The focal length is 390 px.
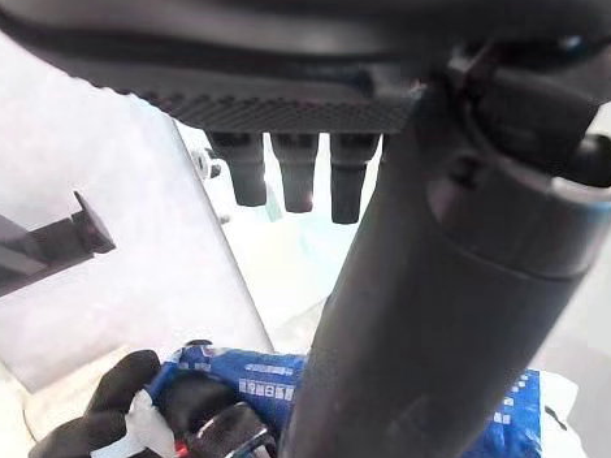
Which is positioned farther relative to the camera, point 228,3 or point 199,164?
point 199,164

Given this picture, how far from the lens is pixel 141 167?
52.4 centimetres

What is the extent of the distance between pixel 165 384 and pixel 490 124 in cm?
16.6

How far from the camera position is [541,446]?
119 millimetres

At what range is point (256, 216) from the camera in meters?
0.628

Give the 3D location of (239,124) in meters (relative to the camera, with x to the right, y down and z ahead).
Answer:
(-0.012, -0.020, 0.078)

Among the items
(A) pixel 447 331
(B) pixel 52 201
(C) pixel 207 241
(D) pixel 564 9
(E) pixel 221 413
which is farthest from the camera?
(C) pixel 207 241

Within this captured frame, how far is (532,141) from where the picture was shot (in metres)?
0.052

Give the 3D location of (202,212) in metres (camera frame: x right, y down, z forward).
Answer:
(-0.144, -0.021, 0.576)

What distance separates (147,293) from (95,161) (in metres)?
0.184

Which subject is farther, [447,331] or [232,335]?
[232,335]

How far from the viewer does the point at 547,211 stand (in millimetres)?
52

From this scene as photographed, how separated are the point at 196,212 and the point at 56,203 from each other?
16.0 cm

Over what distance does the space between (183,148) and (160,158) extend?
0.032m

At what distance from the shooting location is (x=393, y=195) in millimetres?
64

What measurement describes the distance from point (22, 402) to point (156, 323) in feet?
0.594

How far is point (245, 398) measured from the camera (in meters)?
0.158

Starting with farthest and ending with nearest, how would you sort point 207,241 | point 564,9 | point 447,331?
point 207,241
point 447,331
point 564,9

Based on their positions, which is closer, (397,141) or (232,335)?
(397,141)

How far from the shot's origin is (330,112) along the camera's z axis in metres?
0.072

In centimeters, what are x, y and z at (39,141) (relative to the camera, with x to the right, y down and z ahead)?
(-29.1, -9.5, 47.1)

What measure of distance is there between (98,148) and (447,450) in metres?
0.520

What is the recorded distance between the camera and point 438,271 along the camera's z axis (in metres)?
0.060
